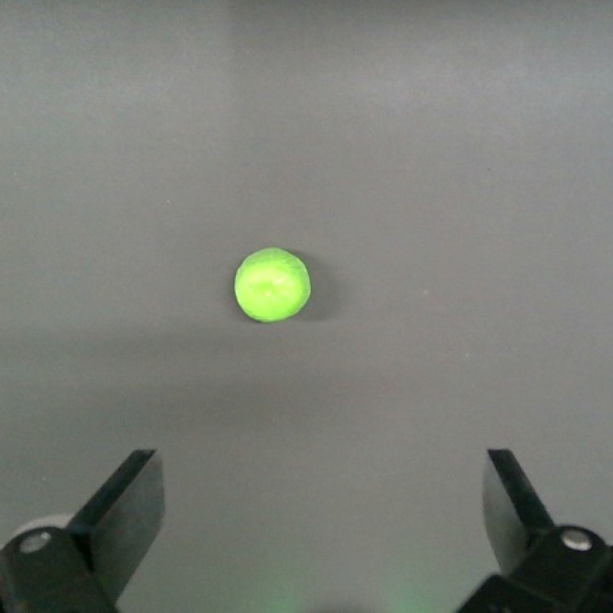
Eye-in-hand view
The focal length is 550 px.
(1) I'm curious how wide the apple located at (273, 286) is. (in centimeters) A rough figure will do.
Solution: Roughly 8 centimeters
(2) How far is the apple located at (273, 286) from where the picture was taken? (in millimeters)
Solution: Roughly 528 millimeters
